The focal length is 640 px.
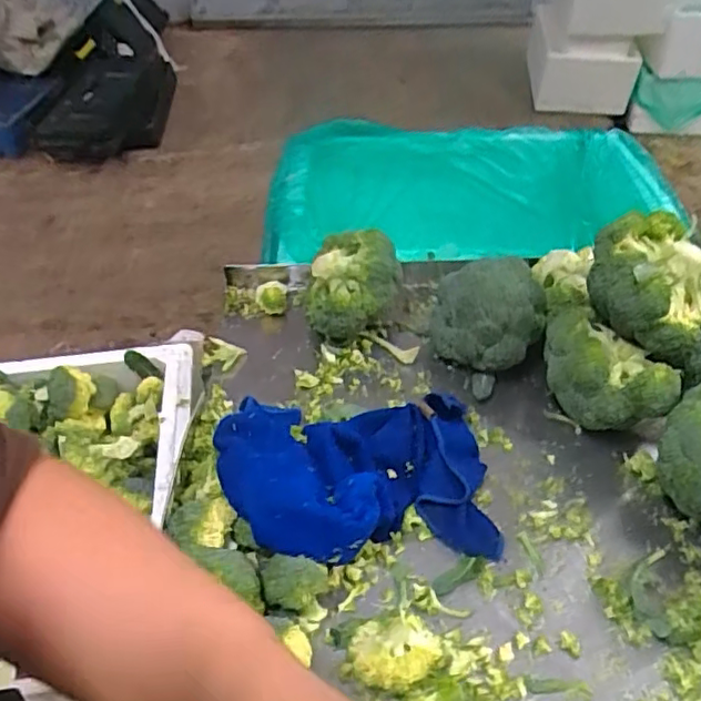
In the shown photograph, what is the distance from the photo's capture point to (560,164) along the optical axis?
3.888 ft

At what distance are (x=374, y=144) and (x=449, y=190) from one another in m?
0.17

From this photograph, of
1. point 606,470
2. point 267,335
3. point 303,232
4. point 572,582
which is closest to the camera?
point 572,582

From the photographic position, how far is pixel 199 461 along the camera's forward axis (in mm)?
608

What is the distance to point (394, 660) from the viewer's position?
43.3 centimetres

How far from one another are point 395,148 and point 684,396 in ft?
2.44

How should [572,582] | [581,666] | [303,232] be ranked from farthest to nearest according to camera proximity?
[303,232] > [572,582] > [581,666]

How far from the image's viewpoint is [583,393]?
59.5 centimetres

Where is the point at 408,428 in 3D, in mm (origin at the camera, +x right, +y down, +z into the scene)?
(54, 73, 598)

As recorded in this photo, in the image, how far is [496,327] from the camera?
64.7 centimetres

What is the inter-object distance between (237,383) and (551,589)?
37.9cm

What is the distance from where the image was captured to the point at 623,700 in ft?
1.48

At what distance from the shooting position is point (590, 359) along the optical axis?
580 mm

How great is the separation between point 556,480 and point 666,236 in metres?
0.25

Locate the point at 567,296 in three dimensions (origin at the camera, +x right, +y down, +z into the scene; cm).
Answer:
(22.6, -5.6, 67.1)

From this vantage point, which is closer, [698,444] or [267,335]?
[698,444]

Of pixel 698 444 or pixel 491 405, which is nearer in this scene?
pixel 698 444

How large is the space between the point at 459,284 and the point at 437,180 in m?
0.57

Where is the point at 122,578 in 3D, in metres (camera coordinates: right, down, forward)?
(-0.108, 0.108, 0.303)

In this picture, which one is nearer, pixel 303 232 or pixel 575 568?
pixel 575 568

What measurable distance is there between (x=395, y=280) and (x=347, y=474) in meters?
0.26

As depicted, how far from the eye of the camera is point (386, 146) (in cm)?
115.1

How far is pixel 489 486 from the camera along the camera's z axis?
1.954 ft
